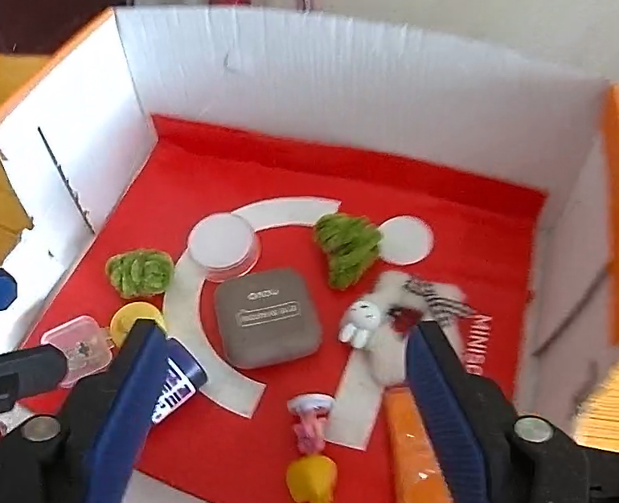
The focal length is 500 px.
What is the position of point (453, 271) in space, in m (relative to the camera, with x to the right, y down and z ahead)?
(0.083, 0.012, 0.278)

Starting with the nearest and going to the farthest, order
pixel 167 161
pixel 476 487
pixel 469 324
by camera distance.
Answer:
1. pixel 476 487
2. pixel 469 324
3. pixel 167 161

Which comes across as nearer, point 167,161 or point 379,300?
point 379,300

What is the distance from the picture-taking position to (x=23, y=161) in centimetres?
22.3

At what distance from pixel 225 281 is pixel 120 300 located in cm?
6.7

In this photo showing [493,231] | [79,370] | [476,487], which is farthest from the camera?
[493,231]

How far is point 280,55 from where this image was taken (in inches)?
10.05

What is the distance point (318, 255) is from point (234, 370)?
83mm

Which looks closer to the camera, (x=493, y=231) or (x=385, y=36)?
(x=385, y=36)

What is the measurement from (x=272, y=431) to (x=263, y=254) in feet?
0.345

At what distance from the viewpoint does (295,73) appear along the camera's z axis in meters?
0.263

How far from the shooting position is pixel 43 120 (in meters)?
0.232

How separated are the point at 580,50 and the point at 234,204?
49.59 inches

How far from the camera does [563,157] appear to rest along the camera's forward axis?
0.249 metres

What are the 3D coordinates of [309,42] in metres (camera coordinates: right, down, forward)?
(0.001, -0.110, 0.245)

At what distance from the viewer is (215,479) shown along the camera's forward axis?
21.3cm

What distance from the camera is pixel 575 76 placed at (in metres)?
0.212

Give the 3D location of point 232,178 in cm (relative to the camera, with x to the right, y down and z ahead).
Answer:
(-5.0, -4.7, 32.0)

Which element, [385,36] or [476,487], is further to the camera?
[385,36]

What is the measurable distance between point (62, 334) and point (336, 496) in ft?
0.525

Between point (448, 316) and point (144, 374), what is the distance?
190 mm

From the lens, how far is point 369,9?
1.238 m

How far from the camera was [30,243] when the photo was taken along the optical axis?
246 millimetres
